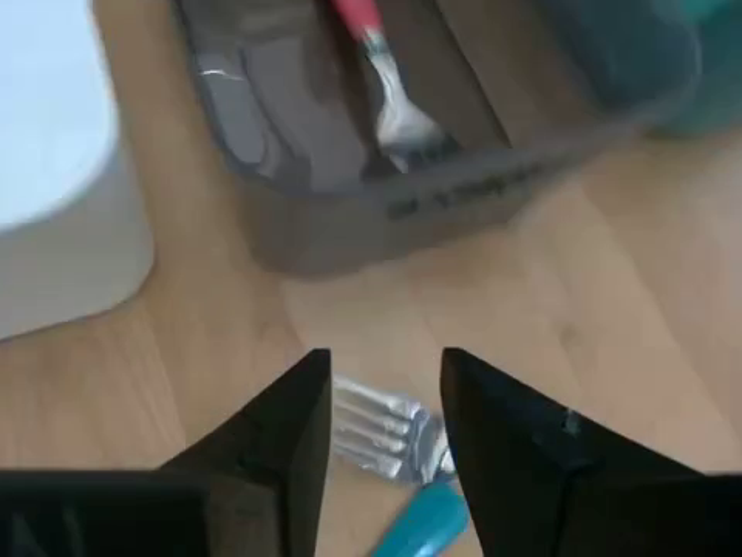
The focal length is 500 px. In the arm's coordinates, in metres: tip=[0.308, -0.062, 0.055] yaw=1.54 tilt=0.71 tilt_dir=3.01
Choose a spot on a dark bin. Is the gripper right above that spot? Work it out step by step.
Dark bin: pixel (637, 78)
Spot straight below the gripper: (350, 401)
Offset right in the picture ≈ 0.119 m
Offset up in the picture ≈ 0.131 m
Picture right, in the arm's axes = (cos(yaw), sin(yaw)) = (cos(1.54), sin(1.54)) = (0.031, 1.000)
Picture up, in the arm's axes = (-sin(yaw), cos(yaw)) = (-1.000, 0.031)
Move = offset right × picture right + offset up × picture up = 0.119 × (0.031, 1.000) + 0.131 × (-1.000, 0.031) = (-0.127, 0.123) m
Goal = tip + move = (0.308, -0.062) + (-0.127, 0.123) = (0.181, 0.061) m
Length of the move = √((-0.127)² + 0.123²) = 0.177 m
Lined up (within 0.02 m)? 0.177 ≥ 0.02, so no
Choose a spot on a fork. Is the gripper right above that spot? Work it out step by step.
Fork: pixel (390, 435)
Spot straight below the gripper: (350, 401)
Offset right in the picture ≈ 0.013 m
Offset up in the picture ≈ -0.012 m
Picture right, in the arm's axes = (cos(yaw), sin(yaw)) = (cos(1.54), sin(1.54)) = (0.031, 1.000)
Picture up, in the arm's axes = (-sin(yaw), cos(yaw)) = (-1.000, 0.031)
Move = offset right × picture right + offset up × picture up = 0.013 × (0.031, 1.000) + (-0.012) × (-1.000, 0.031) = (0.012, 0.013) m
Goal = tip + move = (0.308, -0.062) + (0.012, 0.013) = (0.320, -0.049) m
Length of the move = √(0.012² + 0.013²) = 0.018 m
Lined up (within 0.02 m)? 0.018 < 0.02, so yes
